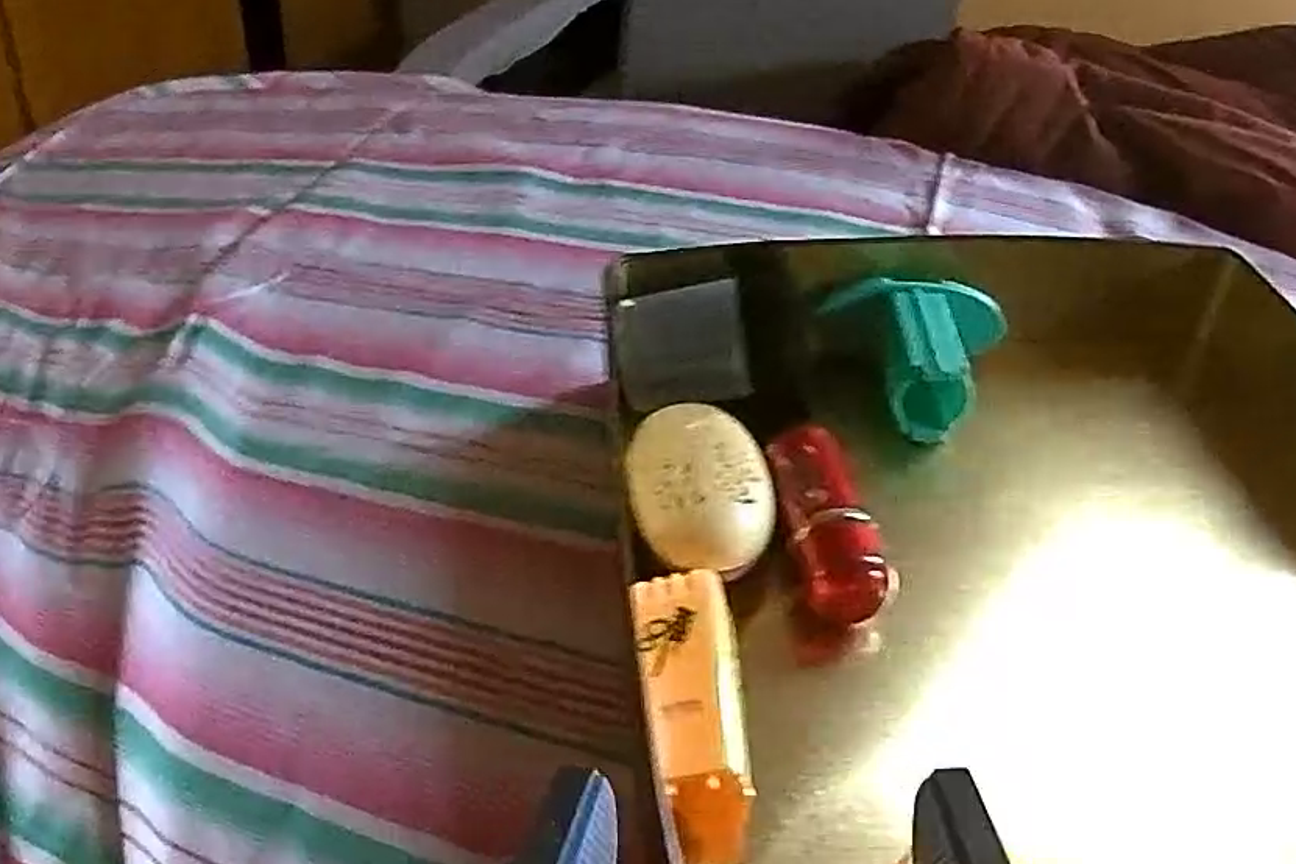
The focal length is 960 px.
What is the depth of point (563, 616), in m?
0.289
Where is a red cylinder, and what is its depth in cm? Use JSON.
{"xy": [832, 526], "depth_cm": 27.6}
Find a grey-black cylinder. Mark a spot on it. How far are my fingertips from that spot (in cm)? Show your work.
Where the fingertips would meet: at (761, 790), depth ≈ 13.1 cm
Grey-black cylinder: at (691, 347), depth ≈ 32.7 cm
Ahead = object depth − fingertip depth = 32.7 − 13.1 = 19.6 cm
Right of the fingertips ≈ -2.4 cm
Down from the fingertips ≈ -10.1 cm
Total distance = √(ahead² + right² + down²) = √(19.6² + (-2.4)² + (-10.1)²) = 22.2 cm
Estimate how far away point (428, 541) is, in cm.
30.8
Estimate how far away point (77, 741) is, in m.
0.239
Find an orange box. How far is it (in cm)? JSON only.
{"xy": [691, 713], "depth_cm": 22.4}
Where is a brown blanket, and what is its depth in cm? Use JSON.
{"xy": [1253, 152], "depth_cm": 49.0}
